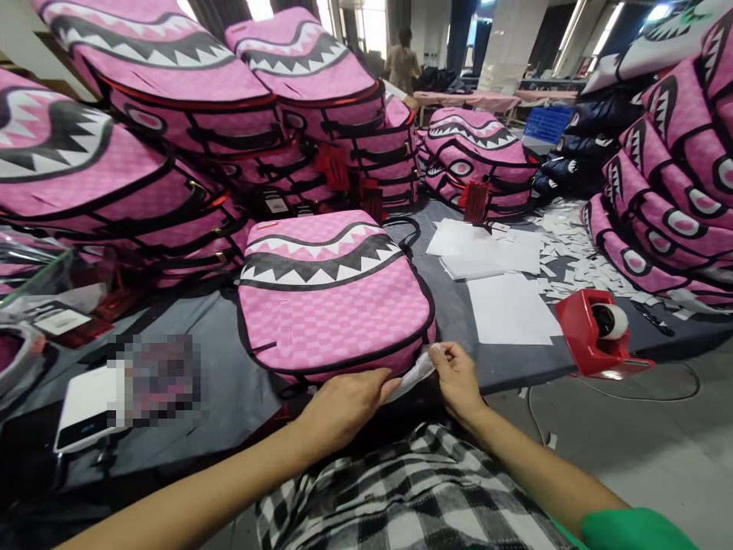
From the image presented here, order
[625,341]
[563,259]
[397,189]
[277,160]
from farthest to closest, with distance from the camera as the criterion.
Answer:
1. [397,189]
2. [277,160]
3. [563,259]
4. [625,341]

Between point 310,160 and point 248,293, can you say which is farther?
point 310,160

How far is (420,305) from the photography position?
379 millimetres

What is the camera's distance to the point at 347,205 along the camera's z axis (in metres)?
0.90

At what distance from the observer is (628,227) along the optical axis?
0.53 m

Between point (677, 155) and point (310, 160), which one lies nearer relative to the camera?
point (677, 155)

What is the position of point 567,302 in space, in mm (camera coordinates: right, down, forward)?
(457, 85, 471)

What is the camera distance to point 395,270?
443 millimetres

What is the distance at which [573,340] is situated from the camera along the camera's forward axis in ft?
1.35

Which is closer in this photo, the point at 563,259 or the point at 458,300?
the point at 458,300

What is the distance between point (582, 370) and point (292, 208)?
37.41 inches

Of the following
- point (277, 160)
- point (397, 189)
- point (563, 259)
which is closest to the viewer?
point (563, 259)

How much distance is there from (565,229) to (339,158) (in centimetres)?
79.0

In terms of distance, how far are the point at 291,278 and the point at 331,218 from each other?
21.5 cm

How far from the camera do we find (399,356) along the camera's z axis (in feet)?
1.13

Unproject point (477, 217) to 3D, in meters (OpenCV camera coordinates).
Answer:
(0.380, -0.262, 0.761)

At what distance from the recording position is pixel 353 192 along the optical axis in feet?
2.84

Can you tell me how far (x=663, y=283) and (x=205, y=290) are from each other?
1074mm

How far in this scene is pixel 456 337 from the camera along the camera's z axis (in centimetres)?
45.8

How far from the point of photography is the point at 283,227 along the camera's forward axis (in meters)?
0.56

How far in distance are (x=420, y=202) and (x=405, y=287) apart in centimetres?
66.3

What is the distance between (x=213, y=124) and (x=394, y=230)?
0.52m

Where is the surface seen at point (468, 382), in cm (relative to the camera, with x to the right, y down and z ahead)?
(14.2, 19.7, 31.0)
